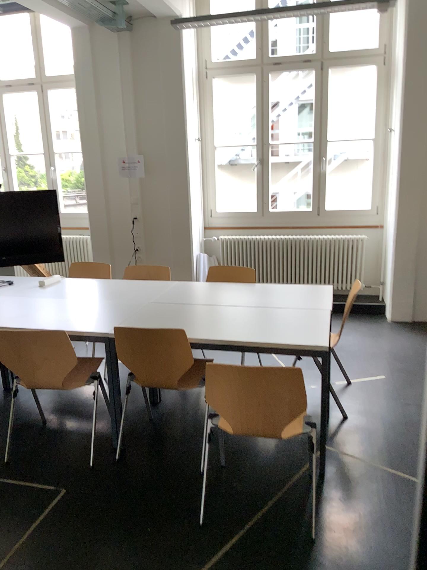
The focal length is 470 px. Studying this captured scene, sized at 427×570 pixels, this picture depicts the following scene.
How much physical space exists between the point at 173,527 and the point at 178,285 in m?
1.75

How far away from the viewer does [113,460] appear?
8.74ft

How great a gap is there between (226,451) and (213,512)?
432mm

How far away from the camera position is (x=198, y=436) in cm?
287

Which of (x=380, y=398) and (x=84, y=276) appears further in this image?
(x=84, y=276)

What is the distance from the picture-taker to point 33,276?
4.03m

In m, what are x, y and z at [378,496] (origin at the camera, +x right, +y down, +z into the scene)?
(0.81, 1.06, 2.31)

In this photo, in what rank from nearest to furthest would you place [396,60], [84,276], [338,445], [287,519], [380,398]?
[287,519]
[338,445]
[380,398]
[84,276]
[396,60]

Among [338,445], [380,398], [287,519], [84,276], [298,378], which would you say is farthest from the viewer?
[84,276]

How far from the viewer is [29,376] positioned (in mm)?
2639

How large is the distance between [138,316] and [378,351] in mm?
2221

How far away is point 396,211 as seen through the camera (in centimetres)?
455

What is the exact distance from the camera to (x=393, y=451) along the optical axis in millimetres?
2662

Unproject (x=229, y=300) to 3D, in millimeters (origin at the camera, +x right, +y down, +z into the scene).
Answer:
(108, 144, 3113)

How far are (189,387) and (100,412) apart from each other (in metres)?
0.82

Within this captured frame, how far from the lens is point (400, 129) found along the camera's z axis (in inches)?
173

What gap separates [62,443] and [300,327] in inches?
62.2

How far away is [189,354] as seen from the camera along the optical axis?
2.53 m

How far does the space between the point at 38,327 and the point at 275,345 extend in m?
1.41

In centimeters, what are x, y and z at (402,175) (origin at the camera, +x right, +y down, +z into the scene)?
(179, -97, 446)

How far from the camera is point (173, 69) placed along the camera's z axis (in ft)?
15.7

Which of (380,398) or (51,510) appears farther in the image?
(380,398)

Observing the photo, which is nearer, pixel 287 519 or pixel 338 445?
pixel 287 519
